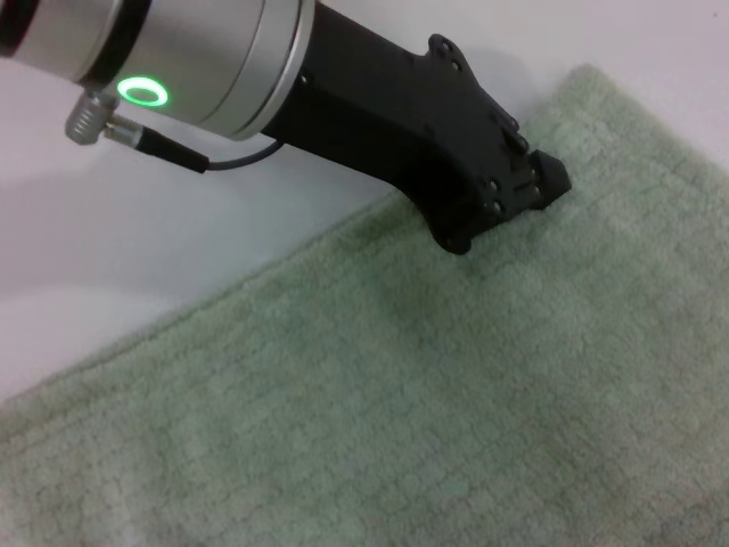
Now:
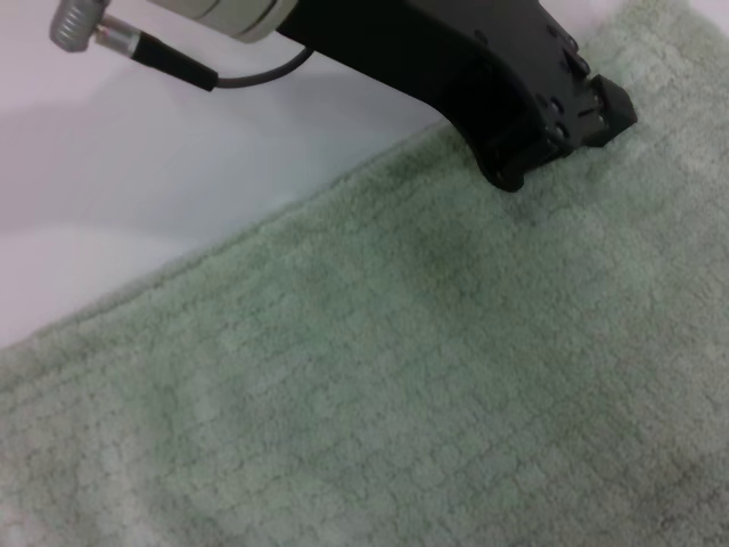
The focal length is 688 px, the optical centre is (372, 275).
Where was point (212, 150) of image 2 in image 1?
[201, 215]
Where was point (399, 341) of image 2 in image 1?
[366, 383]
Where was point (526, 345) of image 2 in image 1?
[477, 385]
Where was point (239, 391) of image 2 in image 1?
[226, 430]
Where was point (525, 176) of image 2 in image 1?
[473, 239]
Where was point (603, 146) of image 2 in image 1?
[542, 209]
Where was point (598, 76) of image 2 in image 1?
[536, 151]
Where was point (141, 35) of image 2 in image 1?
[144, 130]
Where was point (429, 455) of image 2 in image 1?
[394, 483]
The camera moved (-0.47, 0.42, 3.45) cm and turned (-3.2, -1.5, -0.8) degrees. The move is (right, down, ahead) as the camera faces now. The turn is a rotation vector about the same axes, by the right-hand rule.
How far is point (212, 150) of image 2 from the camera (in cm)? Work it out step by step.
Same point in image 1: (201, 215)
Lens distortion: small
Corrected for the turn = (201, 215) rotated by (3.2, 1.5, 0.8) degrees = (220, 174)
Parallax in y = 174 − 150 = 24 px
Pixels from centre = 174 − 275 = -101 px
Depth = (focal length × move down − pixels from centre × move ahead) / parallax = (688 × 0.42 − (-101) × 3.45) / 24 = (288.96 − (-348.45)) / 24 = 637.41 / 24 = 26.6 cm
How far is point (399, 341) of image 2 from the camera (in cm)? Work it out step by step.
Same point in image 1: (366, 383)
Lens distortion: small
Corrected for the turn = (366, 383) rotated by (3.2, 1.5, 0.8) degrees = (383, 344)
Parallax in x = 383 − 399 = -16 px
Pixels from centre = 383 − 372 = 11 px
Depth = (focal length × move right − pixels from centre × move ahead) / parallax = (688 × (-0.47) − 11 × 3.45) / (-16) = (-323.36 − 37.95) / (-16) = -361.31 / (-16) = 22.6 cm
